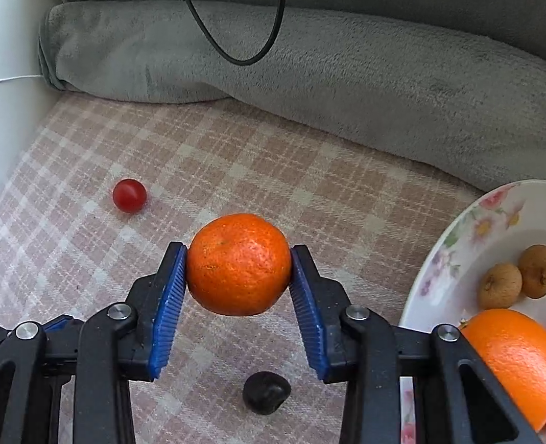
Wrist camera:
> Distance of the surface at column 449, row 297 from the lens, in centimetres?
14.1 centimetres
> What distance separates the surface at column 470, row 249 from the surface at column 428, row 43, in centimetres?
11.1 centimetres
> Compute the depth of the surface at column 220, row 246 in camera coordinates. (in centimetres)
10.7 centimetres
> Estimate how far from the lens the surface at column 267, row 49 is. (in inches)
5.9 inches
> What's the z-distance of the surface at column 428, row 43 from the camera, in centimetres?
13.7 centimetres
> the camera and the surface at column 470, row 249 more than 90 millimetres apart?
Yes
